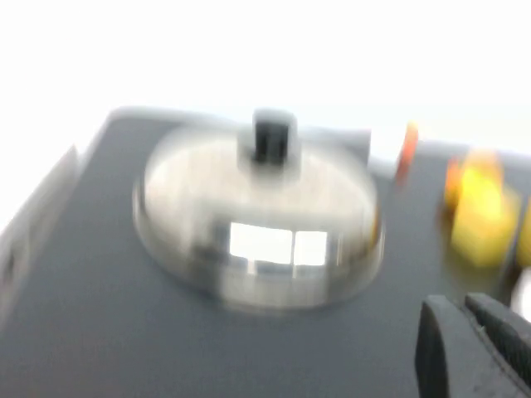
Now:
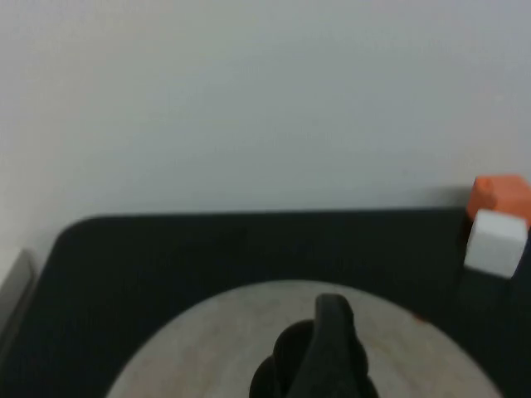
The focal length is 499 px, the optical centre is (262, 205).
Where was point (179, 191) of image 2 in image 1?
[187, 102]
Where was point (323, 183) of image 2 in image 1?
[284, 109]
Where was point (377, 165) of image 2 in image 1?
[320, 99]
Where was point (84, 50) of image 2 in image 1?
out of view
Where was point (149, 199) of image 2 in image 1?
[166, 105]
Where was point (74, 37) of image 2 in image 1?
out of view
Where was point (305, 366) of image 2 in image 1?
on the gripper
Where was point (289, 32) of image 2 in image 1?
out of view
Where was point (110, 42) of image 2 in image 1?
out of view
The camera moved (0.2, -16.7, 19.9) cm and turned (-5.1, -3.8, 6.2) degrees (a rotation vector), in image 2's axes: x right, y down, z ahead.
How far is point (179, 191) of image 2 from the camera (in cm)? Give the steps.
In image 1: (187, 102)
Lens distortion: small
Without the rotation = (187, 102) rotated by (5.1, 3.8, -6.2) degrees = (206, 63)
Disparity in y = 63 - 191 = -128 px
Pixels from centre = 63 - 205 = -142 px
Depth = (focal length * move down - pixels from centre * move ahead) / disparity = (499 * (-16.7) - (-142) * 19.9) / (-128) = (-8333.3 - (-2825.8)) / (-128) = -5507.5 / (-128) = 43.0 cm
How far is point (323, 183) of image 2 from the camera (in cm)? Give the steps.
In image 1: (284, 109)
Lens distortion: small
Without the rotation = (284, 109) rotated by (5.1, 3.8, -6.2) degrees = (305, 58)
Disparity in y = 58 - 183 = -125 px
Pixels from centre = 58 - 205 = -147 px
Depth = (focal length * move down - pixels from centre * move ahead) / disparity = (499 * (-16.7) - (-147) * 19.9) / (-125) = (-8333.3 - (-2925.3)) / (-125) = -5408 / (-125) = 43.3 cm
